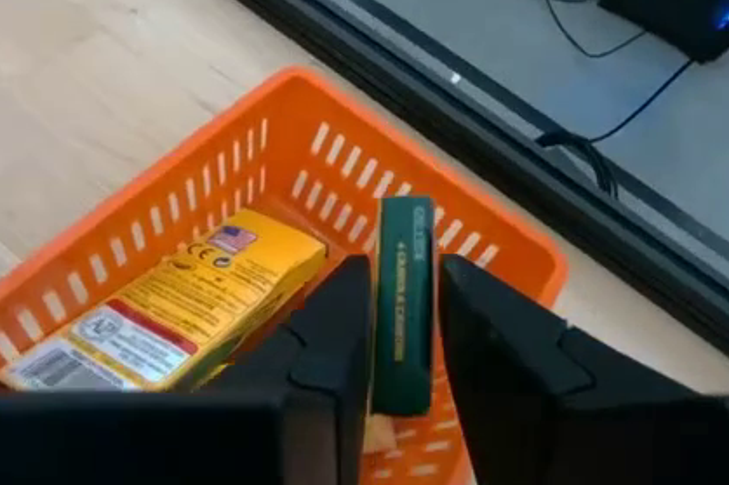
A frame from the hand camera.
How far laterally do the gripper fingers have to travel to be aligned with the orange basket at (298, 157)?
Left by 2.9 cm
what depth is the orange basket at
20.7 cm
